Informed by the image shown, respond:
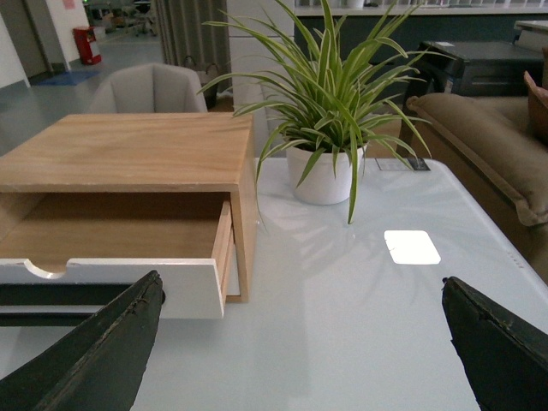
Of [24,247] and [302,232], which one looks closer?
[24,247]

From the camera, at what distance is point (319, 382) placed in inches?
16.48

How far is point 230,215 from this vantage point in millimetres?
422

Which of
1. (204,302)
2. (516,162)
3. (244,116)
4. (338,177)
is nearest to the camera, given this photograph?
(204,302)

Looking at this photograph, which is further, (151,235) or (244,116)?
(244,116)

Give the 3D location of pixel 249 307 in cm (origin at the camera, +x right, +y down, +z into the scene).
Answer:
(-3.7, 14.7, 50.8)

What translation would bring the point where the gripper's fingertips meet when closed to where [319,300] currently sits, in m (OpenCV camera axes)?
(0.062, 0.117, 0.424)

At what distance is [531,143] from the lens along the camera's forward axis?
3.683 ft

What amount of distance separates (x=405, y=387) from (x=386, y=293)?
15.1 centimetres

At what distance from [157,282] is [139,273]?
23.6 cm

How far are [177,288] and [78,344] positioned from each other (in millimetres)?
260

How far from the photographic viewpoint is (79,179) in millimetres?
407

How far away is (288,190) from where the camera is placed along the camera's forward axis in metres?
0.800

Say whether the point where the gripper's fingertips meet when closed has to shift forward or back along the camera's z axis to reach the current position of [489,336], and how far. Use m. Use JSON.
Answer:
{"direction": "back", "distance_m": 0.021}

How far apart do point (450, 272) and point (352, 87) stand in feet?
1.226

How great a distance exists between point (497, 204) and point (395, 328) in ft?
2.675

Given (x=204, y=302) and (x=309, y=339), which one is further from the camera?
(x=309, y=339)

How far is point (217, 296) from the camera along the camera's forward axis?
1.072ft

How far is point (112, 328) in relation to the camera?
7.4 centimetres

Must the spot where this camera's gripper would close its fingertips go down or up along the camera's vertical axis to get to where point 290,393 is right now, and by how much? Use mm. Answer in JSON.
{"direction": "down", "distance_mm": 199}

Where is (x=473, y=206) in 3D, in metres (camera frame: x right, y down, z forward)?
(0.436, -0.006, 0.740)

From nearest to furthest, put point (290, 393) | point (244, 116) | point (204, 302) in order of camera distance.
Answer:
point (204, 302) < point (290, 393) < point (244, 116)

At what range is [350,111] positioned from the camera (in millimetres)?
662

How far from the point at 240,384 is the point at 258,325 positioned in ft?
0.281

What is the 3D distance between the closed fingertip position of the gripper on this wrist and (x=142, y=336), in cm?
4.5

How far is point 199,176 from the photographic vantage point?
0.409m

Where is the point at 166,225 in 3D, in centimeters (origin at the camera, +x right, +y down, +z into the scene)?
(-14.5, 2.2, 46.0)
